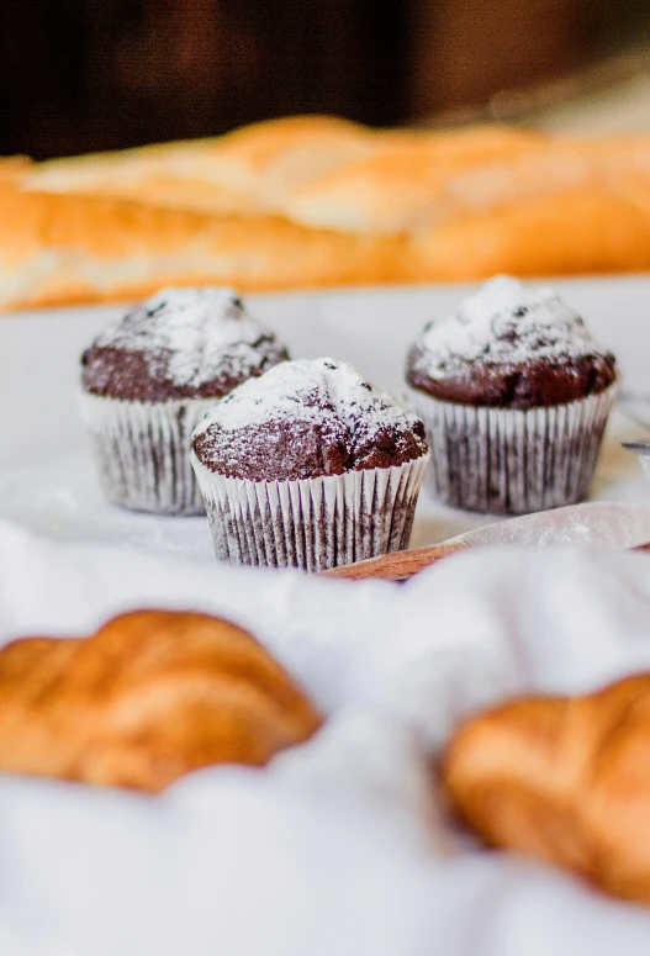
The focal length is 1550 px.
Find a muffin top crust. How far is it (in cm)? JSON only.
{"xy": [306, 426], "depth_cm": 44.0}
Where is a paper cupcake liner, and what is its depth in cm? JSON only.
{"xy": [312, 516], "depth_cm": 44.6}
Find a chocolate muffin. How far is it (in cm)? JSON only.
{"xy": [512, 400], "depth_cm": 49.9}
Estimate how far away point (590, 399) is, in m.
0.503
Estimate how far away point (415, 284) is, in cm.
65.1
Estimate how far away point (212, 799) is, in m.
0.266
